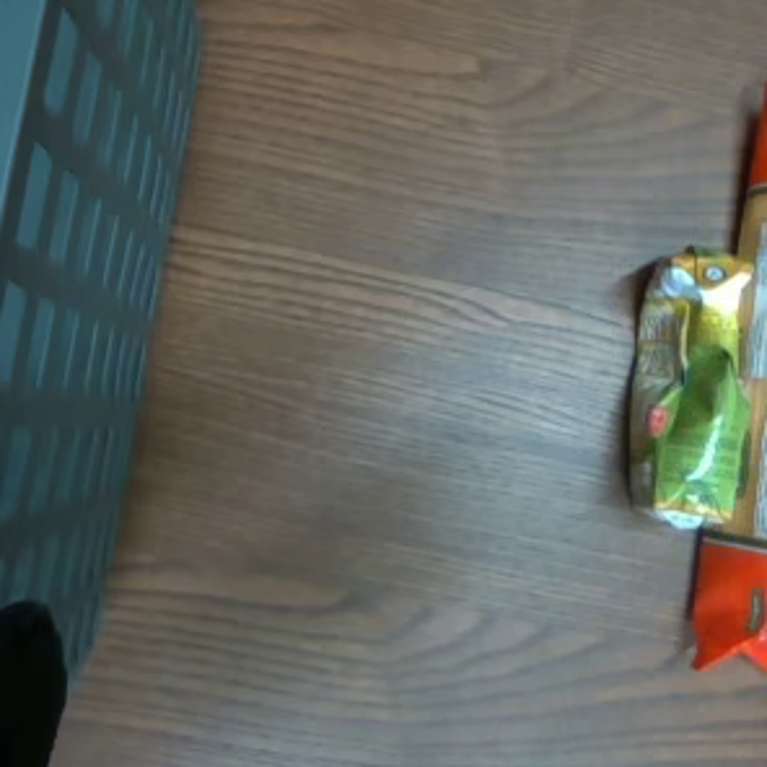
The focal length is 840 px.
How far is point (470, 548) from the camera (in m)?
0.429
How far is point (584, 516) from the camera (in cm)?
43.6
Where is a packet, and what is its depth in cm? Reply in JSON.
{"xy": [690, 410], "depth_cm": 39.1}
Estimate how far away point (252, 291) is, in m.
0.429
